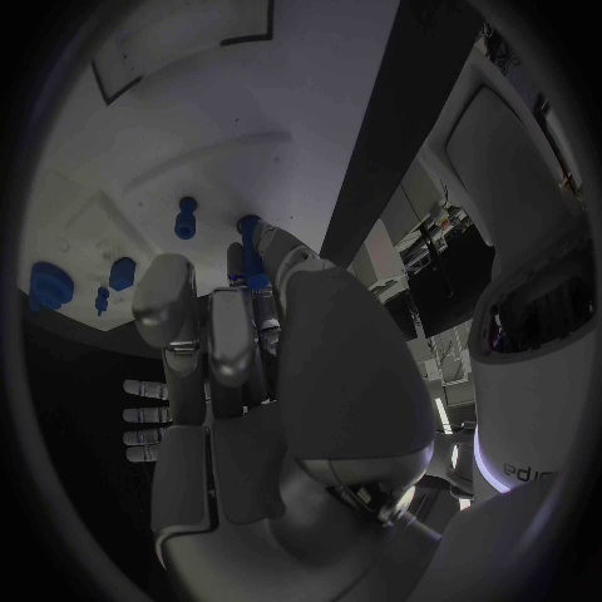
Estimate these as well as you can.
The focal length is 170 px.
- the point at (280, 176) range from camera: 10.2 centimetres
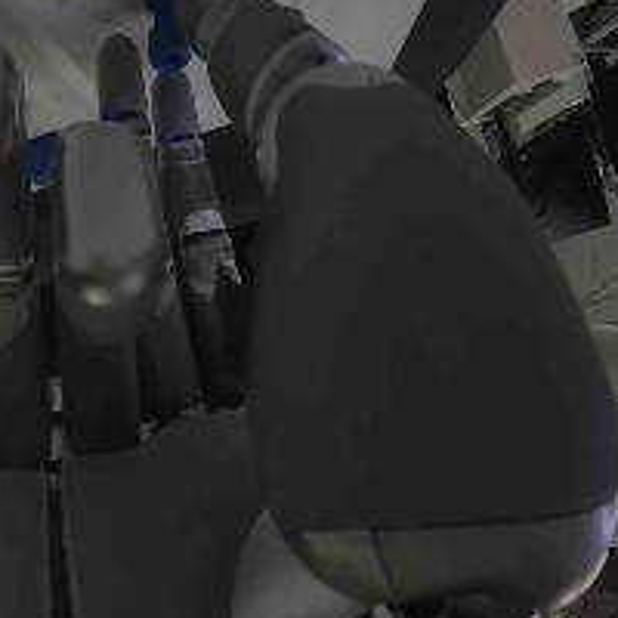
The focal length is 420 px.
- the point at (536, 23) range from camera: 119.7 centimetres
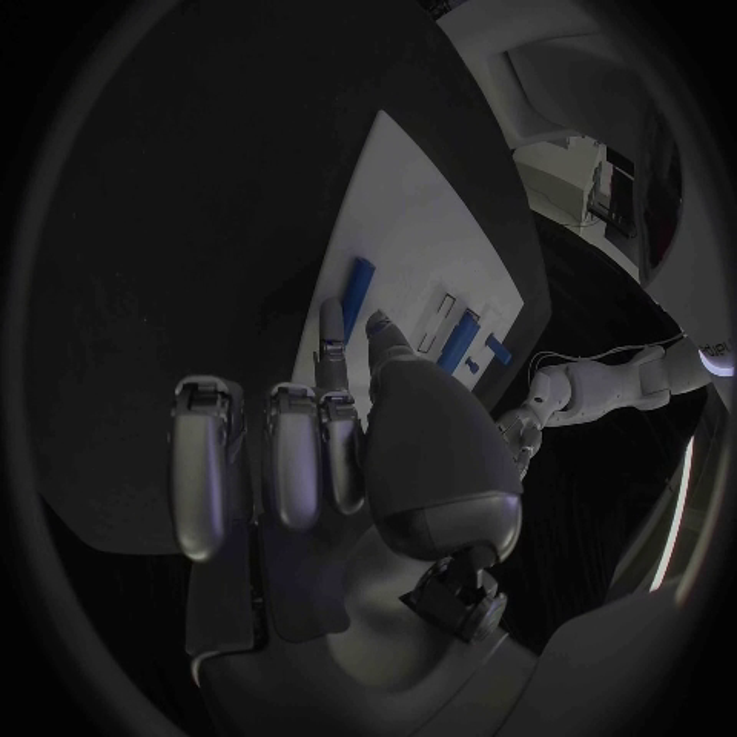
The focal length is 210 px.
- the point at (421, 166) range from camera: 11.5 centimetres
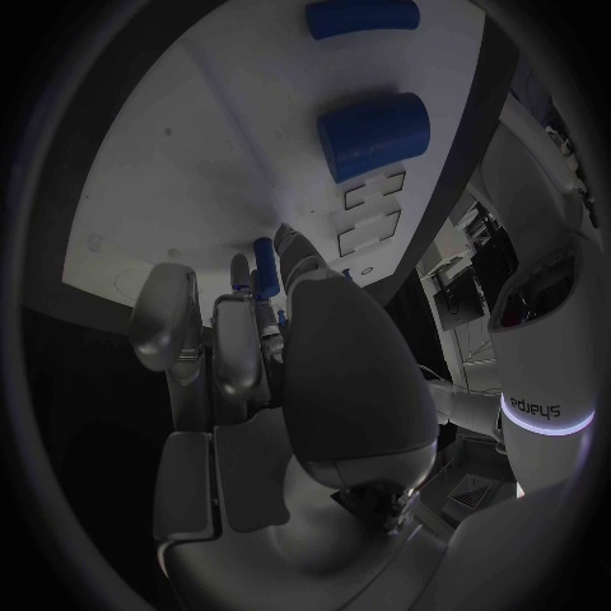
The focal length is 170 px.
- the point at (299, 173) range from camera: 10.7 centimetres
